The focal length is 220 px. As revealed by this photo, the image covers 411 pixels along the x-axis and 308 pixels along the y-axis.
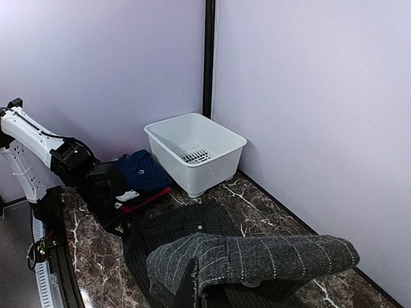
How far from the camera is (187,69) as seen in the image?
88.3cm

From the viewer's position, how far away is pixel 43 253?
51.9cm

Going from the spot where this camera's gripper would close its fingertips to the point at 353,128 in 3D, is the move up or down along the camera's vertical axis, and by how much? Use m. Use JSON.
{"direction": "up", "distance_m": 0.119}

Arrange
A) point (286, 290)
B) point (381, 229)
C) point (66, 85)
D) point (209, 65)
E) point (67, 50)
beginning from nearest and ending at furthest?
point (286, 290)
point (381, 229)
point (67, 50)
point (66, 85)
point (209, 65)

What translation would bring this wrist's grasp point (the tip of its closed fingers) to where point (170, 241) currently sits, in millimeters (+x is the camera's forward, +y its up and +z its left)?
(519, -206, 87)

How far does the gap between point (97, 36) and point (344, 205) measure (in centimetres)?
95.4

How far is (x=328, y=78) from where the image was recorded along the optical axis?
19.42 inches

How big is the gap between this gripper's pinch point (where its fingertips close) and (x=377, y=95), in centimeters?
54.7

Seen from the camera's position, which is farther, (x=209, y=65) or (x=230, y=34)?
(x=209, y=65)

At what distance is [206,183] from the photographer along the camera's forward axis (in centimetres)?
76.4

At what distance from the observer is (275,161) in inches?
29.70

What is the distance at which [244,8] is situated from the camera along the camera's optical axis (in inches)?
25.37

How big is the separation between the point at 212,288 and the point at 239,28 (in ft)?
2.687

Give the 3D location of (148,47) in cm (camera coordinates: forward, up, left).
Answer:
(74.3, 40.2, 19.1)

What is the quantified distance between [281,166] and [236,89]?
33.9cm

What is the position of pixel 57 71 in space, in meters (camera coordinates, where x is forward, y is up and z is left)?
(0.598, 0.279, 0.479)

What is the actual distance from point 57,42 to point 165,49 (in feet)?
1.342

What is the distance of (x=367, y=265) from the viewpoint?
48.7cm

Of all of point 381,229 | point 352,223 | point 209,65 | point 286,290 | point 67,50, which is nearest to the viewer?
point 286,290

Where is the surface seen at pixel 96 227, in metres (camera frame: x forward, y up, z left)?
(0.640, -0.242, 0.340)

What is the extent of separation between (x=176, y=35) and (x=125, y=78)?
0.261 metres

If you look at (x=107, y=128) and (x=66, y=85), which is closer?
(x=66, y=85)

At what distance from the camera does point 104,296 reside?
0.454 m

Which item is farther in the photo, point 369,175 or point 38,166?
point 38,166

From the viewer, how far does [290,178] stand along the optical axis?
0.716 metres

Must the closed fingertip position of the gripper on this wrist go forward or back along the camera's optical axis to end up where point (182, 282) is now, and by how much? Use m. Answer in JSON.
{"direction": "back", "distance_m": 0.023}

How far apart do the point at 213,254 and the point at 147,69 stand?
2.679ft
